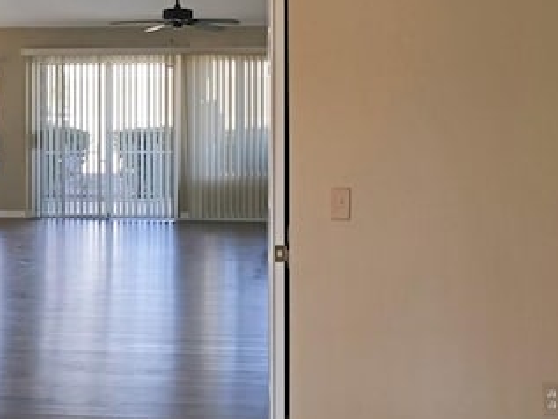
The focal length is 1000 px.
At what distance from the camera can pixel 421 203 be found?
3260 mm

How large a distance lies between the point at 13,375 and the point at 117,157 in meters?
9.41

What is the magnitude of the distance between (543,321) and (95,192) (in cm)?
1190

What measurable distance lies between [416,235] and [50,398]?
2.39 metres

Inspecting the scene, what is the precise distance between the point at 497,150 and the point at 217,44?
441 inches

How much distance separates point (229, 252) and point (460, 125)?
7.58 meters

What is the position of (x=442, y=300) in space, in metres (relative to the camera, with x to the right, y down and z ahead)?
(0.53, 0.30, 3.26)

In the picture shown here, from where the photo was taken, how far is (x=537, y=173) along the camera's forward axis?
3.22 metres

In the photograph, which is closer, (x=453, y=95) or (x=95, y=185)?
(x=453, y=95)

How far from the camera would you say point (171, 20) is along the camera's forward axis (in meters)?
10.4

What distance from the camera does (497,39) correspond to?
323 centimetres

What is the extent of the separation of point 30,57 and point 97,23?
1.19 metres

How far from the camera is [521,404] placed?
3236 millimetres

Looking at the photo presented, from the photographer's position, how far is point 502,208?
3.24 metres

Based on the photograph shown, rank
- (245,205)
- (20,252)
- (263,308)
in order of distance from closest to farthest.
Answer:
1. (263,308)
2. (20,252)
3. (245,205)

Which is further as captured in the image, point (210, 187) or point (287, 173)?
point (210, 187)

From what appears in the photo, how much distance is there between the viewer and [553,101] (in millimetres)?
3208

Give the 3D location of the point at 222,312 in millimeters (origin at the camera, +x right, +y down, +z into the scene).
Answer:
(-403, 739, 7169)

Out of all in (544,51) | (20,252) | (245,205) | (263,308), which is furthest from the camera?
(245,205)

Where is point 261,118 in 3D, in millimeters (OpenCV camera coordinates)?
(-249, -1287, 14360)

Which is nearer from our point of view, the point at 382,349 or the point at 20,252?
the point at 382,349

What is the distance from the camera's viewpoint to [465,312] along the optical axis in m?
3.25

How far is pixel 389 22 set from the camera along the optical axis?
3245 millimetres
